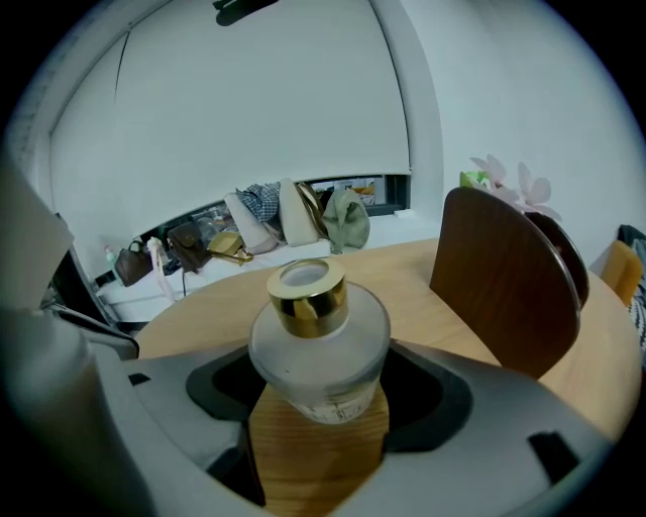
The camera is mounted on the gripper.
Tell me how far into the scene the small container located at column 318, row 348 sits, measured from the camera. Answer in millimeters. A rough figure will do. Write numbers in words. Answer: fifty-five millimetres
Need the closer of the point at column 310, row 246 and the point at column 447, row 312 to the camera. Answer: the point at column 447, row 312
I need to know which of the point at column 400, row 249 and the point at column 383, row 294 is farther from the camera. Answer: the point at column 400, row 249
From where the camera stands, is the point at column 361, row 213 or the point at column 307, row 222 closer? Answer: the point at column 361, row 213
In the actual world, the point at column 400, row 249 is how far from the point at column 383, row 294? Answer in millimeters. A rough figure will do. Write numbers in words. Answer: one hundred thirty-nine millimetres
the depth at the point at column 198, row 301? Answer in millimeters. A rough figure will do. Write numbers in words. Answer: two hundred seventeen millimetres
How far apart, point to point, are the small container located at column 318, row 348 and the point at column 447, row 312? Answer in millimeters. A rough figure will do. Write numbers in words. Answer: one hundred fifty-nine millimetres
